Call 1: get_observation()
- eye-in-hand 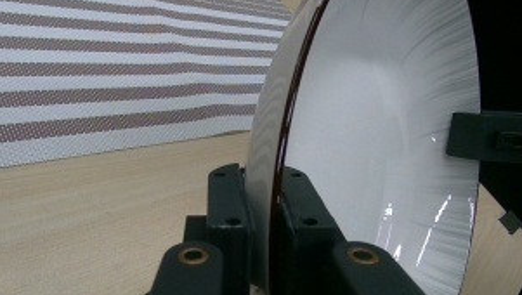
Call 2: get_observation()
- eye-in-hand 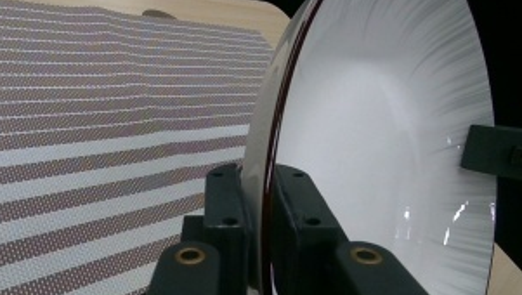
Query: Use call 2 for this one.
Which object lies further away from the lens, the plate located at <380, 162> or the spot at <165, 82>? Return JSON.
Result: {"estimate": "spot at <165, 82>"}
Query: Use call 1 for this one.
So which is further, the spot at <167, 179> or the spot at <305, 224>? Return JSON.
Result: {"estimate": "spot at <167, 179>"}
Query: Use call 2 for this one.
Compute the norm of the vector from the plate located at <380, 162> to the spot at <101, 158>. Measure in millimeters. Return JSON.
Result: {"estimate_mm": 166}
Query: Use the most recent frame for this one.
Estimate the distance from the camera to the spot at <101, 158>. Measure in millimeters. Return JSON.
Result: {"estimate_mm": 233}
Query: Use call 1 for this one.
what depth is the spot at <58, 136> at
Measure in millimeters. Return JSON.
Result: {"estimate_mm": 195}
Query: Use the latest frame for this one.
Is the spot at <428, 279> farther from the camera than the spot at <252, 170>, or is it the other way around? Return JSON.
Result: {"estimate": "spot at <428, 279>"}
